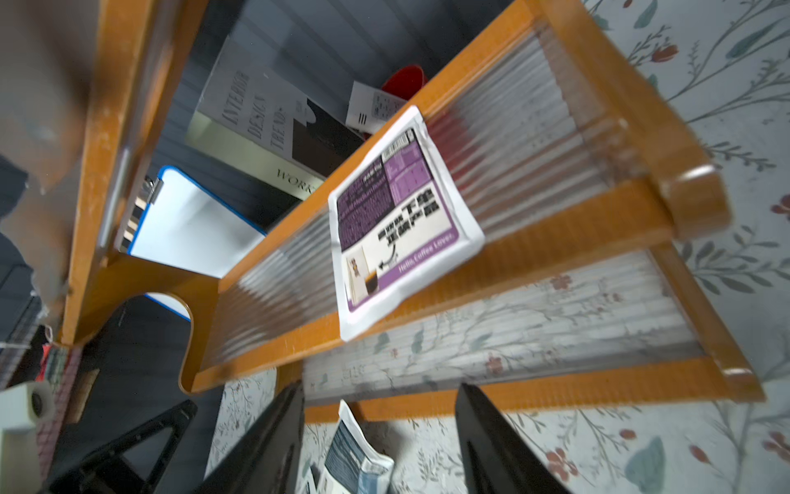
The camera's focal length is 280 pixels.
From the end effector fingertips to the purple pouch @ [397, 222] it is 3.7 inches.
